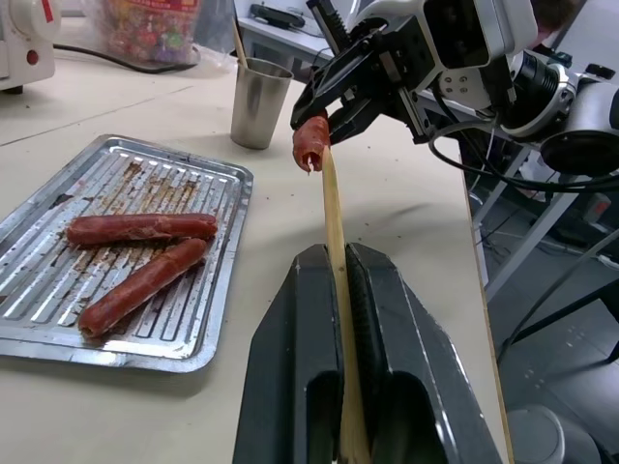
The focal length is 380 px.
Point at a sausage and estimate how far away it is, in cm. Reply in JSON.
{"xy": [172, 263], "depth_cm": 22.0}
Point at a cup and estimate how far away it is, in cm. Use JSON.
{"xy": [263, 82], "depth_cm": 39.8}
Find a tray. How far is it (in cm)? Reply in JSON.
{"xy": [50, 279], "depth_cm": 21.5}
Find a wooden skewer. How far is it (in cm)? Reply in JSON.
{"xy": [353, 437], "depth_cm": 6.5}
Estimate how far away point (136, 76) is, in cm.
51.9
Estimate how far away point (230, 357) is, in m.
0.215
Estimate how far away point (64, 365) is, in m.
0.184
